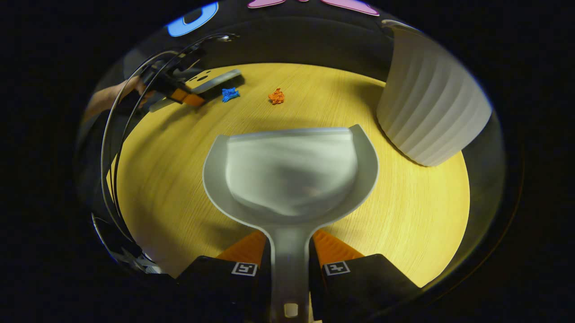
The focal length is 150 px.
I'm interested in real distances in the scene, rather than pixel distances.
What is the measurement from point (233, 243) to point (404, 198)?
0.238m

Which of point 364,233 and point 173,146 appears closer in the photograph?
point 364,233

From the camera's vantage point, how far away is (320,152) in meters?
0.178

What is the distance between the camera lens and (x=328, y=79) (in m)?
0.312

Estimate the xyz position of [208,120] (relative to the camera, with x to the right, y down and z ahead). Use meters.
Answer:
(-0.168, -0.107, 0.253)

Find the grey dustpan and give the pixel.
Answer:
(292, 170)

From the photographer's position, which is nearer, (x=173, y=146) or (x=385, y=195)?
(x=385, y=195)

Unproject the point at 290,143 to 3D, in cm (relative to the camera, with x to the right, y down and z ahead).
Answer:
(0.3, -3.3, 18.9)

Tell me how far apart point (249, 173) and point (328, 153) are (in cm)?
10.3

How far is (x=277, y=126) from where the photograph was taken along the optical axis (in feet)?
0.745

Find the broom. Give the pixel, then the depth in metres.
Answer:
(215, 80), 0.266 metres

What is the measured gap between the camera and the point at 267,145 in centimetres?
19.1

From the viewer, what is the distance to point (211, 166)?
6.34 inches

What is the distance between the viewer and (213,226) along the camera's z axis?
0.494 feet

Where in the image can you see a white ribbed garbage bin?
[431, 107]

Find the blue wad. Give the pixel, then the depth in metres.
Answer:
(230, 93), 0.272 metres

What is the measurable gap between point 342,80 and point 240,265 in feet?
1.471

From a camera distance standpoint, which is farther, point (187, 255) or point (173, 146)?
point (173, 146)

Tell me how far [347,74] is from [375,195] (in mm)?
416

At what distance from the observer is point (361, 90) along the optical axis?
0.285 metres

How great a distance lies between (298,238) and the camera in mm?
98
